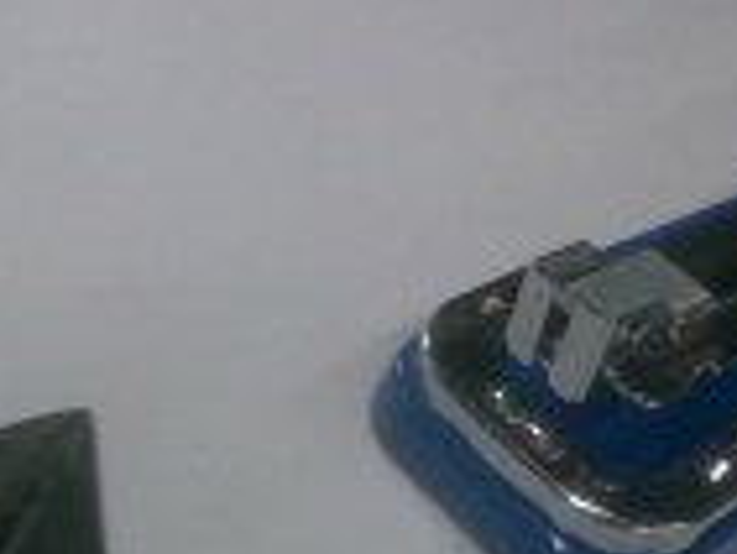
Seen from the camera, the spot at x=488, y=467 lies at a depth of 161 mm.
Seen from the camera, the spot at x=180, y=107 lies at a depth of 235 mm.
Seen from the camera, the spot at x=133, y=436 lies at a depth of 169 mm.
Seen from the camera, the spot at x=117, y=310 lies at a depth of 188 mm.
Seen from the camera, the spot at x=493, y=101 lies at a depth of 256 mm.
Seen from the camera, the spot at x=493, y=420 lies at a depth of 160 mm.
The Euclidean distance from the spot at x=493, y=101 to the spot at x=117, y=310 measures 106 mm.
